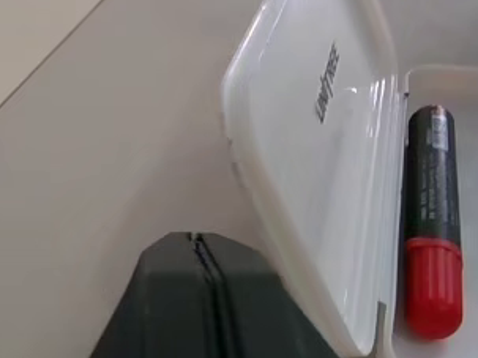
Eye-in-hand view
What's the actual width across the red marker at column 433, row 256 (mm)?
Something like 18 millimeters.
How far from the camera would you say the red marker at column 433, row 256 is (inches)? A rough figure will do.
Depth: 8 inches.
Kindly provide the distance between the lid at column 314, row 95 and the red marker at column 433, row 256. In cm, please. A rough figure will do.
6 centimeters or so.
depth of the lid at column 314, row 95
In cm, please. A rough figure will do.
About 19 centimeters.
